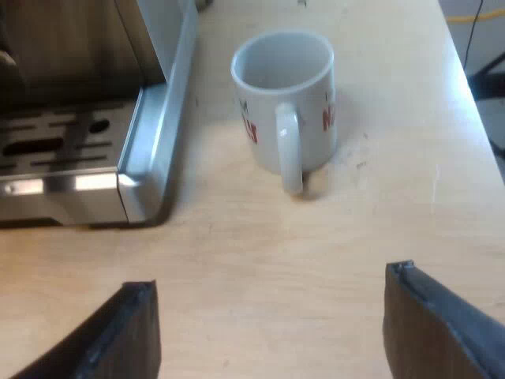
Question: To look directly at the espresso machine located at <95, 70>, should a person sharing the camera's viewpoint turn right or left?
Answer: left

Question: Would tapping the espresso machine located at <95, 70> from the right move it closer to the middle of the image?
Answer: no

